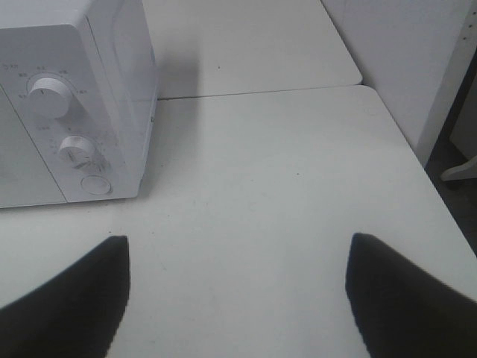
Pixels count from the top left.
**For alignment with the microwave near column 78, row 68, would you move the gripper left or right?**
left

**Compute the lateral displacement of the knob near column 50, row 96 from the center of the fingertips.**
left: 17.5 centimeters

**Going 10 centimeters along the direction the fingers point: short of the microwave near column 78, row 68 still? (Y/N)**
Y

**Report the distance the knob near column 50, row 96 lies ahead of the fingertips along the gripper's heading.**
26.2 centimeters

